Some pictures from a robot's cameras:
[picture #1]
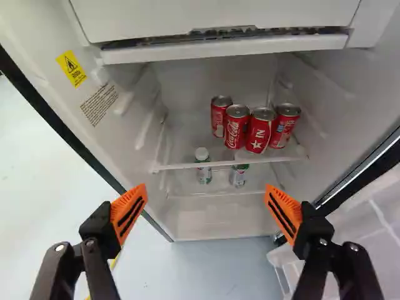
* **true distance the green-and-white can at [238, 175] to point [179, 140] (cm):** 28.8
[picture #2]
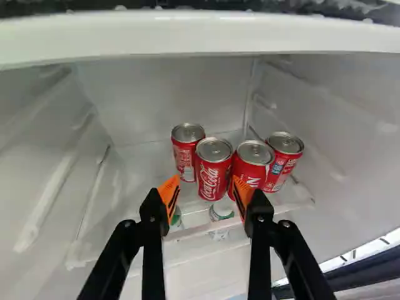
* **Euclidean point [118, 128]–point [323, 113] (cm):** 41.8
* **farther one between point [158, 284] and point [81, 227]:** point [81, 227]
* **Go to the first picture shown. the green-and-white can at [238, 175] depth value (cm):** 46.9
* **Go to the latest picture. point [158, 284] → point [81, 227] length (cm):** 23.1
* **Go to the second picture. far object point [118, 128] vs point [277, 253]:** point [118, 128]
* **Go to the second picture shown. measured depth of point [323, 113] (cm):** 22.2
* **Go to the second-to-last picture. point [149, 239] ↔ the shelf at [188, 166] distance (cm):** 43.2
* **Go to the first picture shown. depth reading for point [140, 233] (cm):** 62.1
